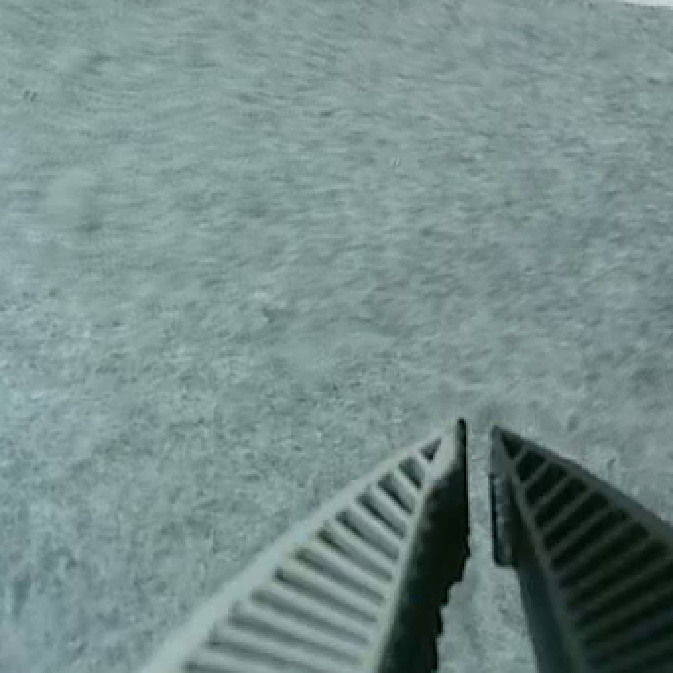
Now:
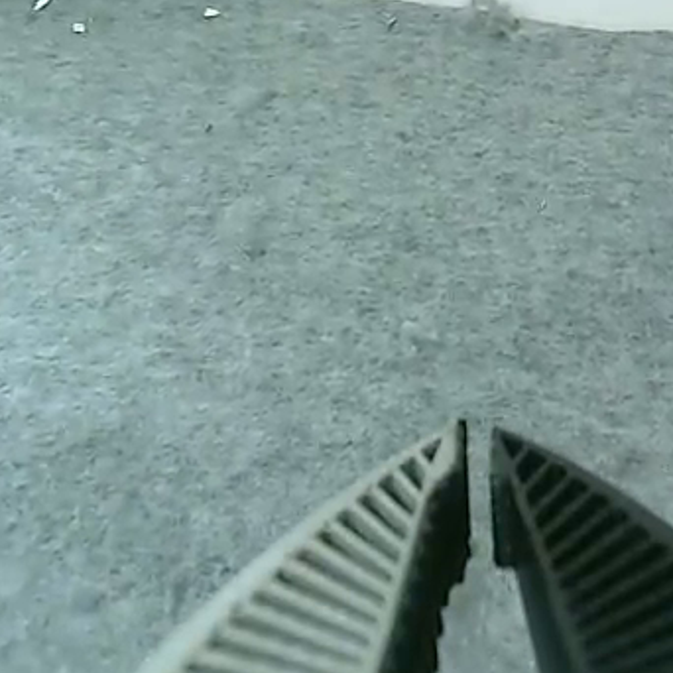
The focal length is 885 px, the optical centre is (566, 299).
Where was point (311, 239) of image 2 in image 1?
[151, 209]
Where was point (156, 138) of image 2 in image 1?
out of view
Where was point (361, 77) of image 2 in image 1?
[198, 34]
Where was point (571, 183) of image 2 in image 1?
[425, 140]
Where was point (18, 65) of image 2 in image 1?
out of view
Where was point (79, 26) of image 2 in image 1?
out of view
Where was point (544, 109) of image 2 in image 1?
[394, 63]
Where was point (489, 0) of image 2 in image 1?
out of view
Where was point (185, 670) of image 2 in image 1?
on the gripper
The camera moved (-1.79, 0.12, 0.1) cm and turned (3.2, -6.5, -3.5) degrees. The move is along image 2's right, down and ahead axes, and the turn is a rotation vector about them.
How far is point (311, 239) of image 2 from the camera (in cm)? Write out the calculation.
Same point in image 1: (151, 209)
Lens distortion: small
Corrected for the turn = (151, 209) rotated by (-3.2, 6.5, 3.5) degrees = (274, 241)
Shift in x = 274 - 311 = -37 px
Pixels from centre = 274 - 566 = -292 px
Depth = (focal length × move right - pixels from centre × move ahead) / shift = (885 × (-1.79) - (-292) × 0.1) / (-37) = (-1584.15 - (-29.2)) / (-37) = -1554.95 / (-37) = 42.0 cm
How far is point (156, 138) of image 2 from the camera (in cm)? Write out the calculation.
Same point in image 1: out of view, so can't triangulate
Depth ≈ 46.7 cm
